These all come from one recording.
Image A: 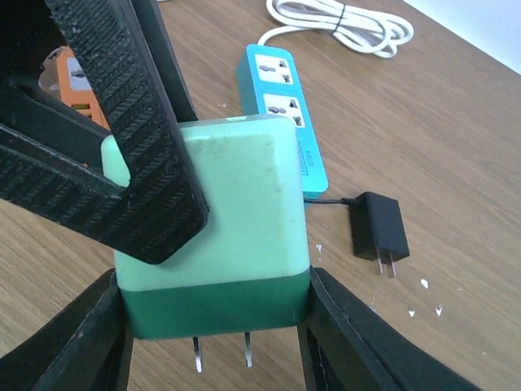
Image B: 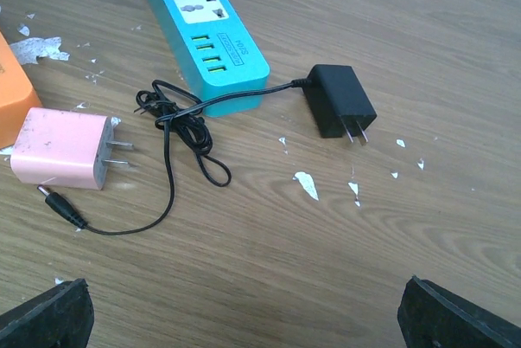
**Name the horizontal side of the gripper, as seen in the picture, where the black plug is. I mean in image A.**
Right

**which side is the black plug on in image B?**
Right

